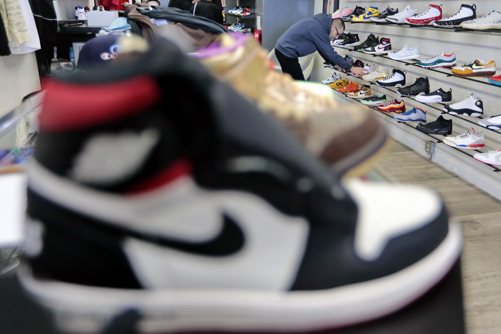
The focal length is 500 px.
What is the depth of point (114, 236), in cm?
102.1
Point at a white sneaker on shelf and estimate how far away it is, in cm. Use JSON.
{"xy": [466, 140], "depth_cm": 321.0}
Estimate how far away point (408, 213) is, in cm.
110.7
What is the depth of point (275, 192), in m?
1.033
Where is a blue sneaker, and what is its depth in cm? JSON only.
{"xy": [413, 116], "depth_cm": 381.5}
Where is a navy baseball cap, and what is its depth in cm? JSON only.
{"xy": [99, 51], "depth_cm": 175.8}
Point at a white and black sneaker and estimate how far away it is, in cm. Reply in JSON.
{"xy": [458, 17], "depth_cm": 320.2}
